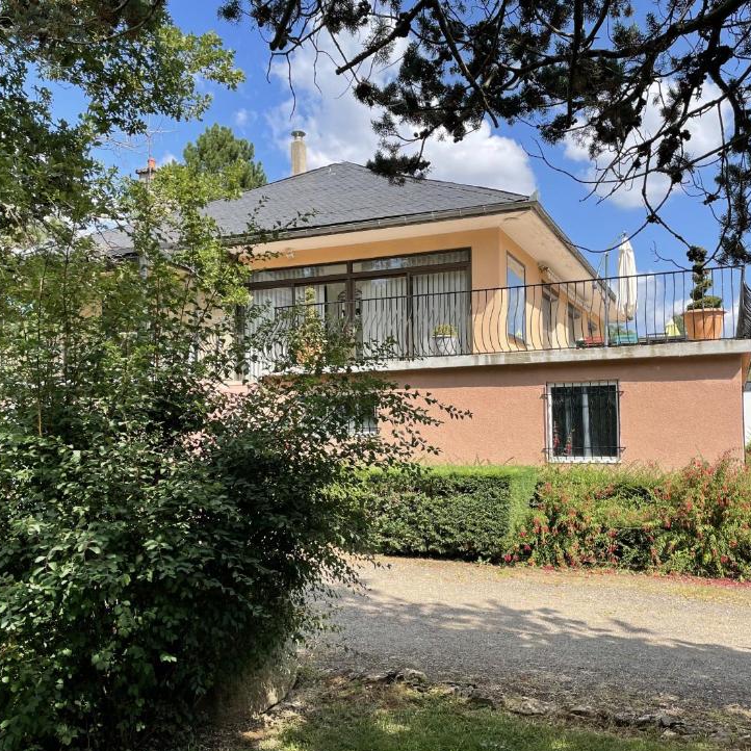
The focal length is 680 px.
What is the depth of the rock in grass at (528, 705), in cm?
428.9
